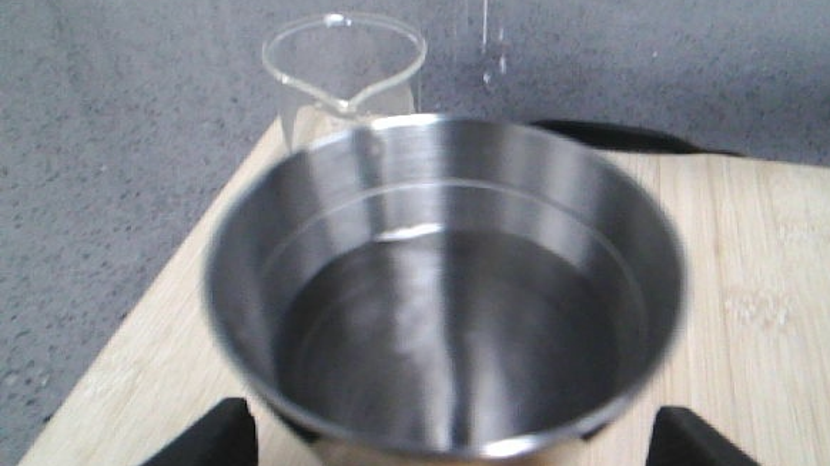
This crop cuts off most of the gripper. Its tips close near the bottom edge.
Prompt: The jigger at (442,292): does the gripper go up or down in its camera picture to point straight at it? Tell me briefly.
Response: Move up in the image.

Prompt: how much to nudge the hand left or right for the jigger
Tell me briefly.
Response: That's 2 mm left.

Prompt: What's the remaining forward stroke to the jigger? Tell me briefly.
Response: Still 8 mm.

